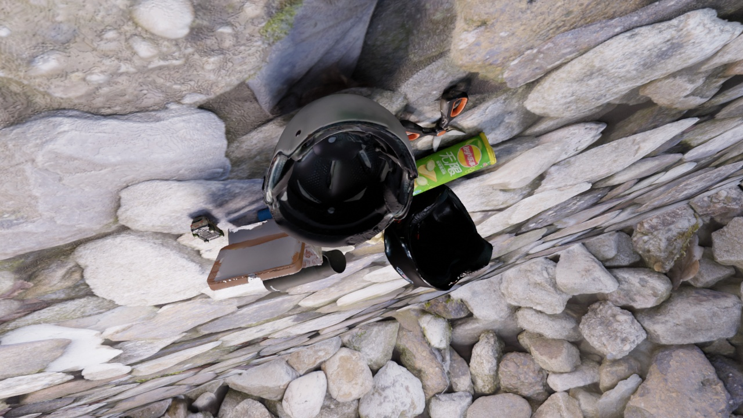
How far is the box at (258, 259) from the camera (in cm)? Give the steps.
Opposite edges: (207, 278), (321, 252)
Physical size across the view ≈ 23.7 cm
Size in pixels = √((321 - 207)² + (278 - 252)²) = 117 px
Focal length ≈ 530 px
Depth = focal length · physical size / size in pixels = 530 · 23.7 / 117 = 107.4 cm
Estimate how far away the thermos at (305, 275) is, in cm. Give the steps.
Opposite edges: (263, 285), (345, 258)
Physical size across the view ≈ 21.5 cm
Size in pixels = √((345 - 263)² + (285 - 258)²) = 86 px
Depth = focal length · physical size / size in pixels = 530 · 21.5 / 86 = 132.5 cm
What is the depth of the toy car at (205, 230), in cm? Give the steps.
Opposite edges: (191, 231), (222, 231)
Physical size across the view ≈ 6.3 cm
Size in pixels = 222 - 191 = 31 px
Depth = focal length · physical size / size in pixels = 530 · 6.3 / 31 = 107.7 cm
